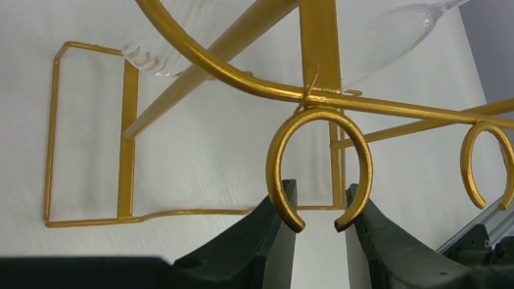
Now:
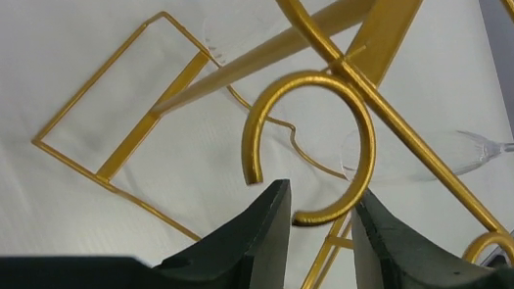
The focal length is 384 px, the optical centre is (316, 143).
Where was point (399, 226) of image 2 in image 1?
on the gripper
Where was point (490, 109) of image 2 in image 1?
[465, 80]
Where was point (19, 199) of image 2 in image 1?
out of view
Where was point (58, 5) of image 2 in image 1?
out of view
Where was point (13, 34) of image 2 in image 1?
out of view
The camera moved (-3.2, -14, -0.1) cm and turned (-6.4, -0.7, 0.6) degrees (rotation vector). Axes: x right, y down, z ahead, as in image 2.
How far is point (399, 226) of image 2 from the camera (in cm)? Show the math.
Match in image 1: it moves with the camera, so can't triangulate
Estimated depth ~ 9.8 cm
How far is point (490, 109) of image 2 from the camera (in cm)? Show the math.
Match in image 1: (465, 80)
Lens distortion: small
Without the rotation = (465, 80) rotated by (6.4, 0.7, -0.6) degrees = (473, 33)
Disparity in y = 33 - 109 = -76 px
Pixels from centre = 33 - 143 = -110 px
Depth = (focal length * move down - pixels from centre * move ahead) / disparity = (384 * (-14) - (-110) * (-0.1)) / (-76) = (-5376 - 11) / (-76) = -5387 / (-76) = 70.9 cm
